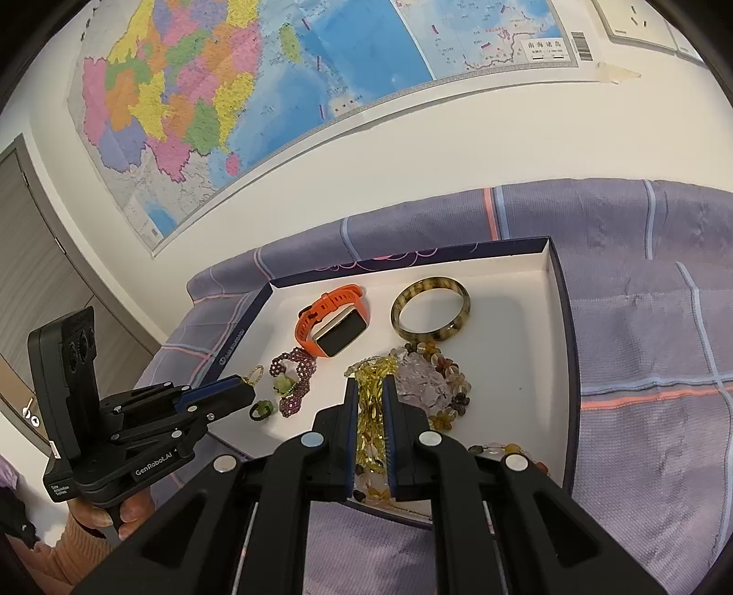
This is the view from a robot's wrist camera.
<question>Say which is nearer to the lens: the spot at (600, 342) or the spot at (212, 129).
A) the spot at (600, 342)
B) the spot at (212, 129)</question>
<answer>A</answer>
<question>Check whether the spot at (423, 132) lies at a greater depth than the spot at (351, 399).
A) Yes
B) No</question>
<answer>A</answer>
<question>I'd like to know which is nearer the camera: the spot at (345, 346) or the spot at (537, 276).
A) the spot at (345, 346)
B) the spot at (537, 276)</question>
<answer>B</answer>
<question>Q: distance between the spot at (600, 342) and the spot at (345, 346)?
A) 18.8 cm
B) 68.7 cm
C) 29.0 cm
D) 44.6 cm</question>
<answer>A</answer>
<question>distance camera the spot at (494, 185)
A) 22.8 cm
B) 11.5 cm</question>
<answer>A</answer>
